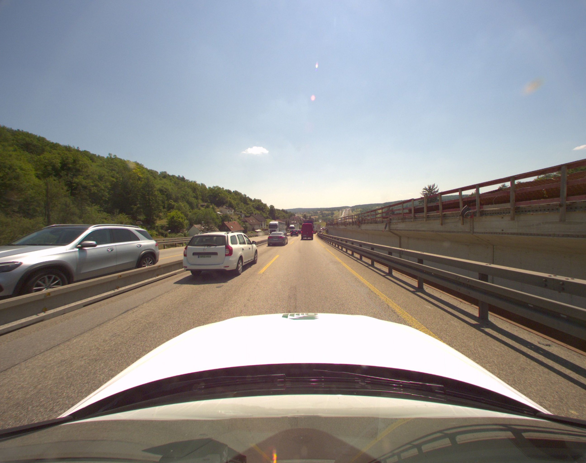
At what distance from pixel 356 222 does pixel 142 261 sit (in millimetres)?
29287

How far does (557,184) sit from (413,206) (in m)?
8.92

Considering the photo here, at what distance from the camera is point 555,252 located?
856 cm

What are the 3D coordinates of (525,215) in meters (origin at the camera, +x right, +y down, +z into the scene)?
(8.92, -0.56, 8.56)

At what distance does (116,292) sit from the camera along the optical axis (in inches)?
211

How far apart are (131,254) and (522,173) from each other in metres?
14.3

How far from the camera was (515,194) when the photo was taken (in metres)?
9.69

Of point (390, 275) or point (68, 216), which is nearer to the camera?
point (390, 275)

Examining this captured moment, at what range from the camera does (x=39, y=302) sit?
3862 millimetres

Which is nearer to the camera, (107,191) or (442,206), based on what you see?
(442,206)

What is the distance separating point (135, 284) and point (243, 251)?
3.25 m

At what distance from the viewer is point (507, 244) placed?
1029 centimetres

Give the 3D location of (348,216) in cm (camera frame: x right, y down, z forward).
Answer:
(912, -241, 3909)

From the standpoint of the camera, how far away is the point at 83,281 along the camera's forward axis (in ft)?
17.8

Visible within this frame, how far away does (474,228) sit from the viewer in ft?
36.2

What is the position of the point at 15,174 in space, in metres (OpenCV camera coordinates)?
(-53.49, -10.37, 41.62)

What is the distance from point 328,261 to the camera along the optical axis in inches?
426

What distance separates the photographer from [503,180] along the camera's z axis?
9260mm

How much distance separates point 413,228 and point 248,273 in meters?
13.9

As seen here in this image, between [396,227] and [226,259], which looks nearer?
[226,259]

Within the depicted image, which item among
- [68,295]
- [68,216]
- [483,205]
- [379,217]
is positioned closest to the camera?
[68,295]

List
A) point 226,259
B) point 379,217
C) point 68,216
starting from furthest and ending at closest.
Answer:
point 68,216, point 379,217, point 226,259

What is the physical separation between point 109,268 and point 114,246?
665 mm
